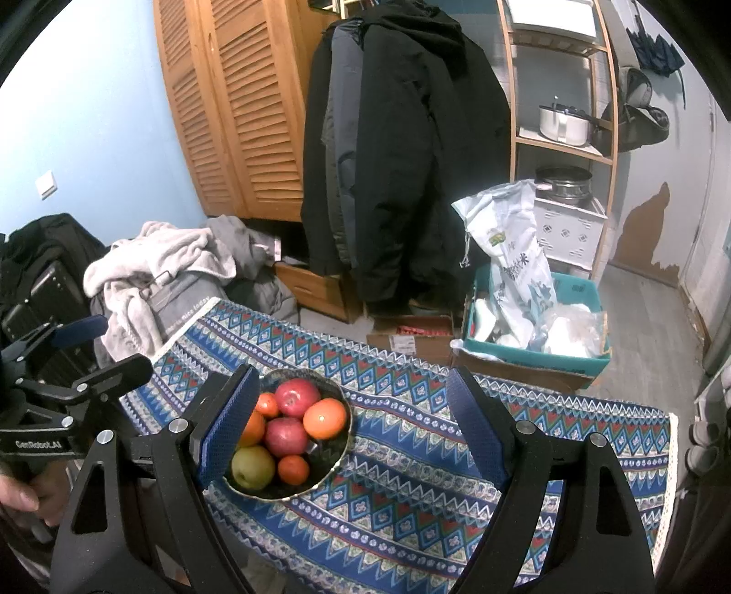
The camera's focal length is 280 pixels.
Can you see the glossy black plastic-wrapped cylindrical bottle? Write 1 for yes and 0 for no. 0
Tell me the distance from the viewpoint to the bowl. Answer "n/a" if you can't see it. 358 millimeters
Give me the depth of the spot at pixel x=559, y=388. 486 millimeters
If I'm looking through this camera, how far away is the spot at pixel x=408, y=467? 346 millimeters
